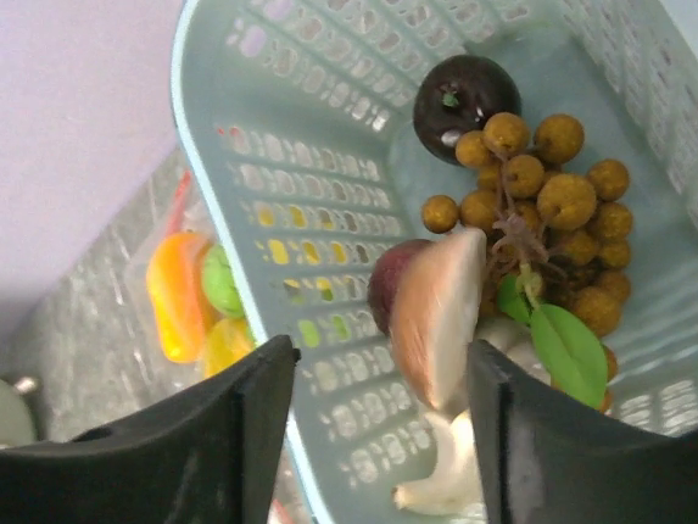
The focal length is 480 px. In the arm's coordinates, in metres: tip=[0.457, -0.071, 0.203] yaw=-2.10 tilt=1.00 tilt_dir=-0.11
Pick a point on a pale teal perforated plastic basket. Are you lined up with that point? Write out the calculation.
Pale teal perforated plastic basket: pixel (294, 90)
Going straight down, the gripper lands at: (479, 327)
Offset right in the image ≈ -0.118 m
Offset up in the image ≈ 0.131 m
Image right, in the arm's axes = (cos(yaw), sin(yaw)) = (cos(-2.10), sin(-2.10)) = (-0.505, -0.863)
Image up, in the arm's axes = (-sin(yaw), cos(yaw)) = (0.863, -0.505)
Move = offset right · image right + offset up · image up = -0.118 · (-0.505, -0.863) + 0.131 · (0.863, -0.505) = (0.173, 0.036) m
Target = tip + move = (0.457, -0.071) + (0.173, 0.036) = (0.630, -0.035) m
Distance to move = √(0.173² + 0.036²) = 0.177 m
Lined up (within 0.02 m)? 0.177 ≥ 0.02, so no
